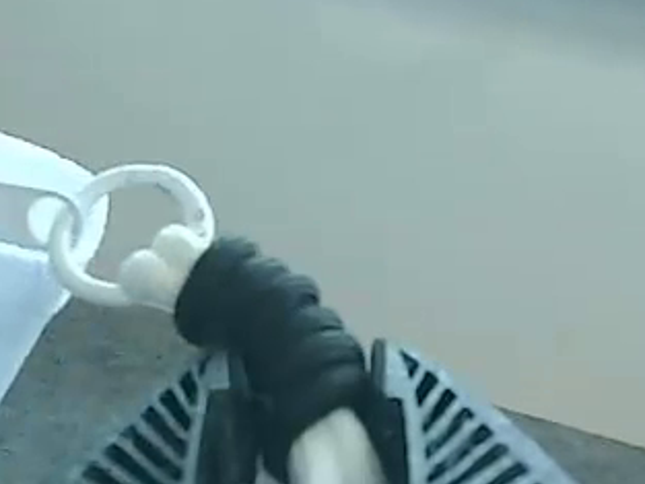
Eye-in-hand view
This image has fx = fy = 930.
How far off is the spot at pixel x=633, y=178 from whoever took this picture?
I'd say 45.3 cm.
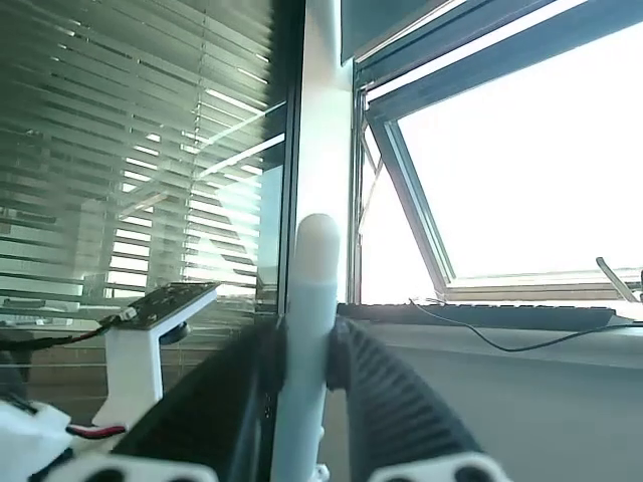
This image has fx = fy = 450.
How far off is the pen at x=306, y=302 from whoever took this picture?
I'd say 11.9 cm.
